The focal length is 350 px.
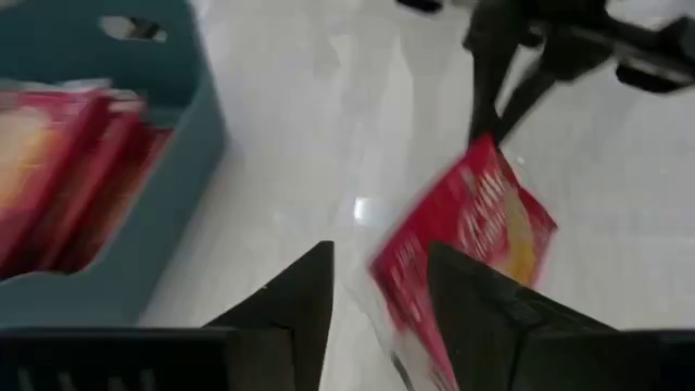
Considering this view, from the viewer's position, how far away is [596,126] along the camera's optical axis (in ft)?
1.050

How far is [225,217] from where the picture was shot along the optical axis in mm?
301

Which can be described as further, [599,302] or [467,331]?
[599,302]

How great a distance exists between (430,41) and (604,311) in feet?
1.049

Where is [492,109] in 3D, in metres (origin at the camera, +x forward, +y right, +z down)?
(0.211, 0.086, -0.054)

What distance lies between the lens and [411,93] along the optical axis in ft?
1.189

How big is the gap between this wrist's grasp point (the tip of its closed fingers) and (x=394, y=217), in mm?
180

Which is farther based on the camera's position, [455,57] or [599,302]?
[455,57]

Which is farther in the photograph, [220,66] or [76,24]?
[220,66]

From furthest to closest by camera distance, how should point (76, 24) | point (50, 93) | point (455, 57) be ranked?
point (455, 57) → point (76, 24) → point (50, 93)

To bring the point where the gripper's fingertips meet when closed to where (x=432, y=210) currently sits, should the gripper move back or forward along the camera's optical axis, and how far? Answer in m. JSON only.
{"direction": "forward", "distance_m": 0.074}

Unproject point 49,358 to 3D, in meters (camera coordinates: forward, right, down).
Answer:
(0.035, -0.030, 0.016)

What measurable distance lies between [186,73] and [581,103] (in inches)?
14.88

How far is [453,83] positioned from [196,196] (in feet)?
0.907

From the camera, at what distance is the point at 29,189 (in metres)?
0.219

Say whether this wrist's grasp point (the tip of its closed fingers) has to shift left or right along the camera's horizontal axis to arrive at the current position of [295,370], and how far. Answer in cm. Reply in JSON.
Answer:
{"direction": "left", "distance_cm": 2.0}

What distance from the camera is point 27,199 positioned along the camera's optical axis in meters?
0.215

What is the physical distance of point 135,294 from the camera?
0.806 ft

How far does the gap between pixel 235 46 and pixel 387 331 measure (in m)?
0.378

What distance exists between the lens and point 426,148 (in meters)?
0.323

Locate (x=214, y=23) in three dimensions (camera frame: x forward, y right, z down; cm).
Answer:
(46.4, -18.1, -23.4)

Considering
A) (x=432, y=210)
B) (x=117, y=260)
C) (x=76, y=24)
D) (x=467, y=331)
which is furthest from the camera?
(x=76, y=24)

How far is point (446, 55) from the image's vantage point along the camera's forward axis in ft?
1.279

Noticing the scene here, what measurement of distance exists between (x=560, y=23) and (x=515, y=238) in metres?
0.120

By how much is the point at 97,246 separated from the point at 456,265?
0.868 ft

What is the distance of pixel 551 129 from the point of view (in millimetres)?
322

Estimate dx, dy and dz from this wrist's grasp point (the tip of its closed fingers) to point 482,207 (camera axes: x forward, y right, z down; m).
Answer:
(0.086, 0.064, -0.014)
